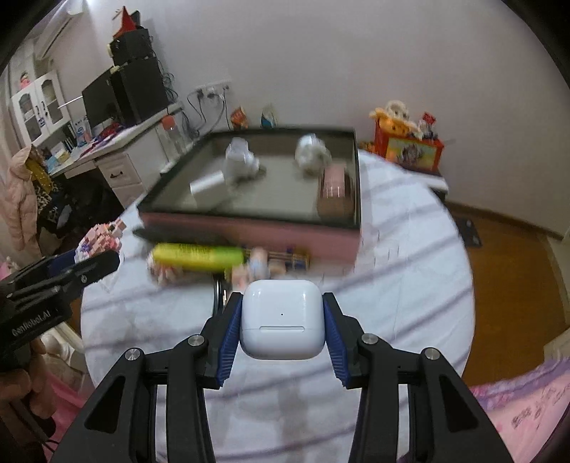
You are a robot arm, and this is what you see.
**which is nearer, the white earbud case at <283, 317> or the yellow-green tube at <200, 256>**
The white earbud case

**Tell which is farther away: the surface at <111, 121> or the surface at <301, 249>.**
The surface at <111, 121>

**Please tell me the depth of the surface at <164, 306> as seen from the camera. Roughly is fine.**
21 centimeters

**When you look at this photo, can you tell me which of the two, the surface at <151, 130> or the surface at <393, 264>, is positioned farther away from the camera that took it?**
The surface at <151, 130>

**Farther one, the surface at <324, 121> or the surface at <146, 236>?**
The surface at <324, 121>

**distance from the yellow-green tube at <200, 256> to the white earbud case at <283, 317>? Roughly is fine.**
15 centimeters

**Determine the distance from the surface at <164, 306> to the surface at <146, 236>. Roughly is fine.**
10 centimeters

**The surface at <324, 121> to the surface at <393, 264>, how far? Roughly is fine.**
108 centimeters

